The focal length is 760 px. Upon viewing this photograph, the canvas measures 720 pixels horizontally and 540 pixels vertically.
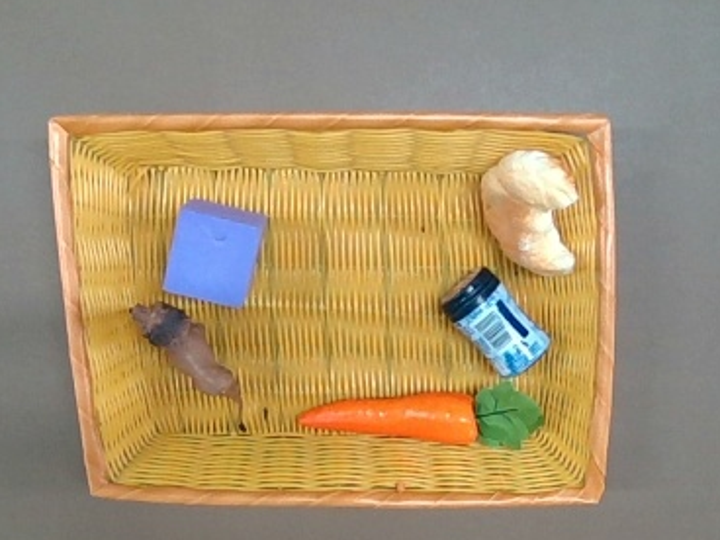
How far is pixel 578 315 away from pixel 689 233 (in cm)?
11.7

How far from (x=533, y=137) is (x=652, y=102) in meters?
0.12

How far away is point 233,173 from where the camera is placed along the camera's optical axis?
1.953 feet

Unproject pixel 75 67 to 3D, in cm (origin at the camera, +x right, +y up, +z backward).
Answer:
(-21.9, 15.5, -60.0)

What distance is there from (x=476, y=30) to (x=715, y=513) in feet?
1.44

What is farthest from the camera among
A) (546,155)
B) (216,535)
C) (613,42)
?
(216,535)

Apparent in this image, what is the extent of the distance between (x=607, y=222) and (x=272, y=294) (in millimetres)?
258

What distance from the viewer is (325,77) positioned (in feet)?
1.95

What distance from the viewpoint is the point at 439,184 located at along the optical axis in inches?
23.49

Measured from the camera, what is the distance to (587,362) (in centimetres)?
56.2

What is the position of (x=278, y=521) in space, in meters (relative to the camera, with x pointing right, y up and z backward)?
(-0.069, -0.213, -0.625)

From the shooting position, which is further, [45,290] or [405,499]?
[45,290]

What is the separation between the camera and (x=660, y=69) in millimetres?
588

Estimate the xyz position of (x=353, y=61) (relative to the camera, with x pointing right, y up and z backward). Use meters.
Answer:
(-0.005, 0.157, -0.594)

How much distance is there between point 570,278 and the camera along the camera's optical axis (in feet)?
1.86

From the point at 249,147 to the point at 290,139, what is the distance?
0.03 meters

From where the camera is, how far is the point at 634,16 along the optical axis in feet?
1.92

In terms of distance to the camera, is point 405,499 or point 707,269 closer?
point 405,499

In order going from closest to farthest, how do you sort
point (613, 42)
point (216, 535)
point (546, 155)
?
1. point (546, 155)
2. point (613, 42)
3. point (216, 535)

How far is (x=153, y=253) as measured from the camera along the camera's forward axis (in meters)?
0.60

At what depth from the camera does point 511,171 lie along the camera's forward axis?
1.752 ft

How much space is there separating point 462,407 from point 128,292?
0.909ft
